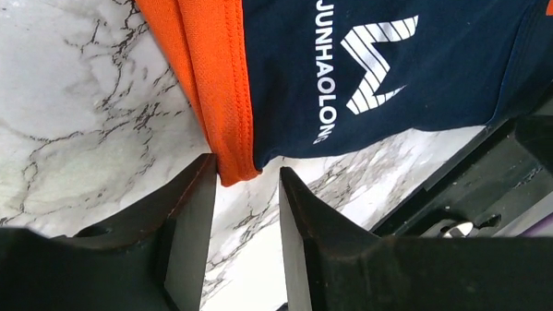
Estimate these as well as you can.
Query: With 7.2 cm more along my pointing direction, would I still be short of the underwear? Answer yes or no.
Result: no
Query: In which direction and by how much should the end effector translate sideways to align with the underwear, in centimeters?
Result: 2.9 cm right
